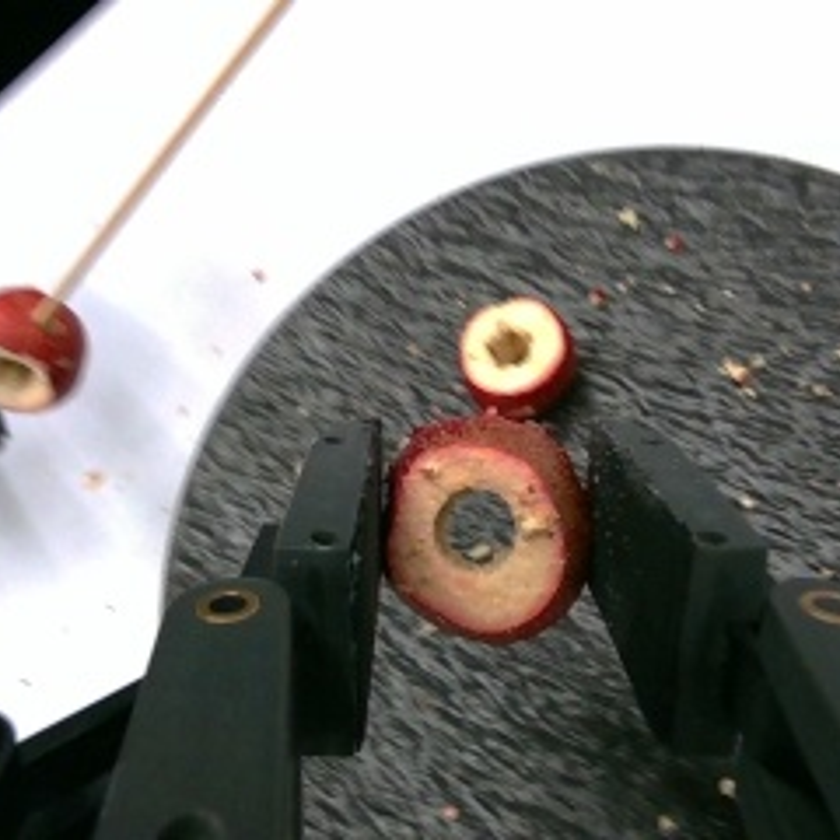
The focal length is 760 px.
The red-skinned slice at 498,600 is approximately 2.5 cm in width.
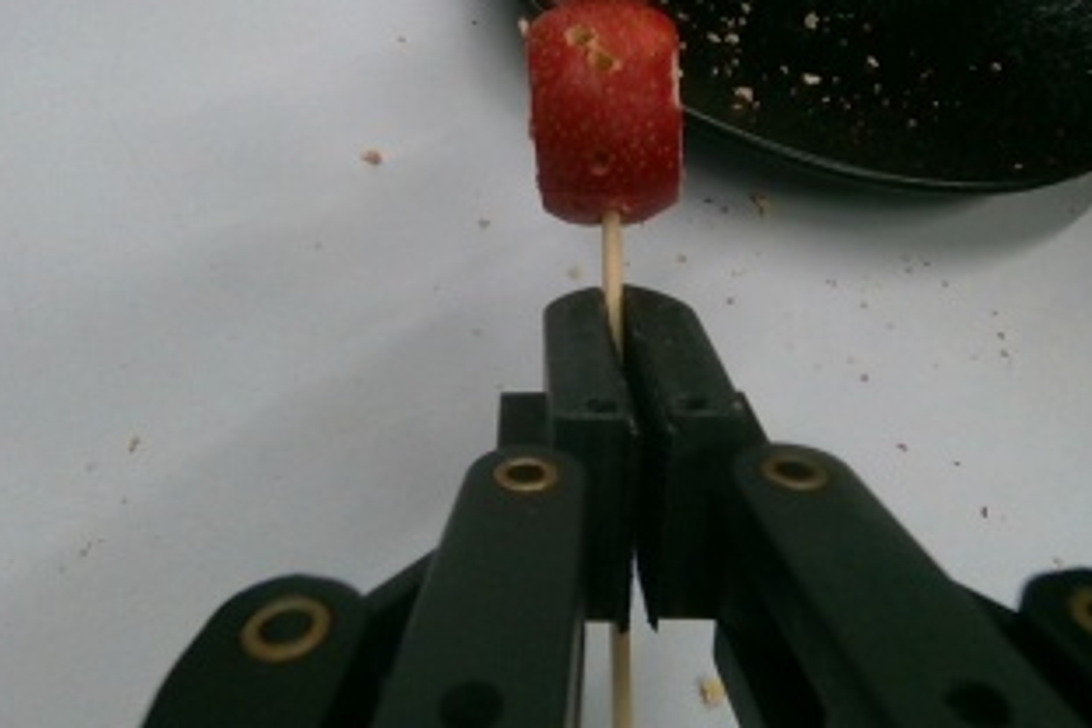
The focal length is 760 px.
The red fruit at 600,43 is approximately 1.8 cm in width.
